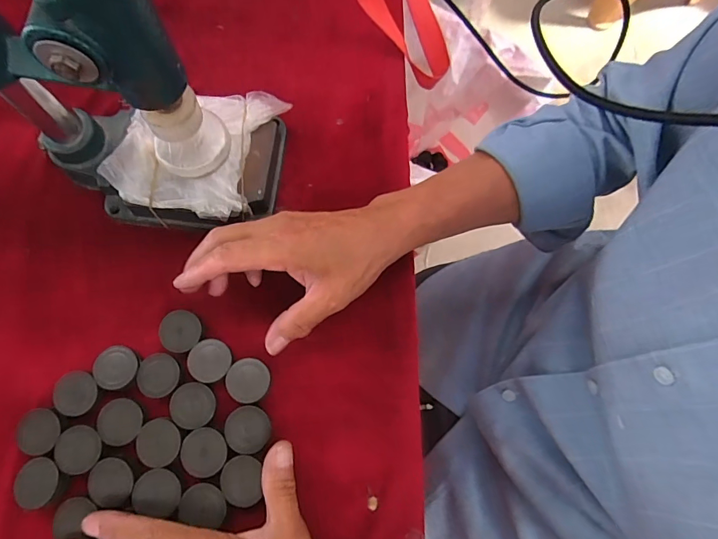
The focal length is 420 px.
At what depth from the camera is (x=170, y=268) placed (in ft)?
1.112

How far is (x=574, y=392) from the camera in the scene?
0.363 meters

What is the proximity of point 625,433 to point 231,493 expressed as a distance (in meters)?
0.275

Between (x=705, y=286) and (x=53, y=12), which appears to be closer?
(x=53, y=12)

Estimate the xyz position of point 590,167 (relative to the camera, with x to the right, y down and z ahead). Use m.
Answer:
(0.180, -0.081, 0.352)

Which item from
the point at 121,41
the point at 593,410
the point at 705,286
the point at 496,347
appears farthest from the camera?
the point at 496,347

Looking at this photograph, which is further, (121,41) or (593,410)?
(593,410)

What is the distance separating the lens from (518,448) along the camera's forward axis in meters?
0.390

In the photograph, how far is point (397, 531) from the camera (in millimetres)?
304

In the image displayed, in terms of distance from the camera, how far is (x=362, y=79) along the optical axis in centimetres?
40.2

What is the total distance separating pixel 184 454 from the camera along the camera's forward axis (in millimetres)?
292

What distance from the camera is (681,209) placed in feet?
0.905

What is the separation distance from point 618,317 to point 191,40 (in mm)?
440

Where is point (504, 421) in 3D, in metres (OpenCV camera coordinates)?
(0.130, 0.138, 0.398)

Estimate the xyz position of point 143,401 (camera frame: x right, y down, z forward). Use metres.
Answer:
(-0.163, 0.100, 0.302)

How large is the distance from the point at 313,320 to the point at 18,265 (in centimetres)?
26.4

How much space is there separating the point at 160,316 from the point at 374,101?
0.271 metres

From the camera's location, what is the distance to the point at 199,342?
316 mm

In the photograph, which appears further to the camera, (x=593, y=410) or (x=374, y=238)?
(x=593, y=410)

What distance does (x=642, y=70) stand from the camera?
32.9cm

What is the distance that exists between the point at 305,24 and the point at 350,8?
0.048m

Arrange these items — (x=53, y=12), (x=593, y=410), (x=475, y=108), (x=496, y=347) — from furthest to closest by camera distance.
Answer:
(x=475, y=108)
(x=496, y=347)
(x=593, y=410)
(x=53, y=12)

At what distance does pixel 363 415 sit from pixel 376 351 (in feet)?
0.161
